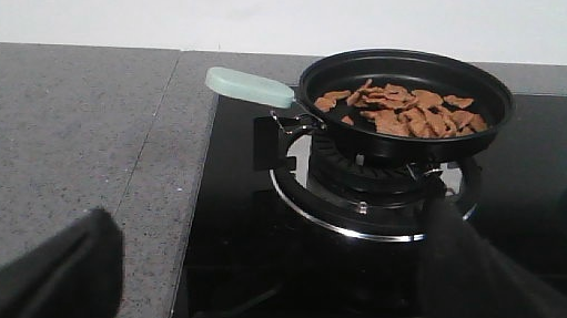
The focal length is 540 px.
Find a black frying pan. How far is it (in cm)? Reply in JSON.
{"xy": [442, 74], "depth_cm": 48.6}
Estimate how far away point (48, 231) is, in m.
0.40
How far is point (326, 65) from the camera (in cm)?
47.4
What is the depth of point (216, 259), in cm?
37.9
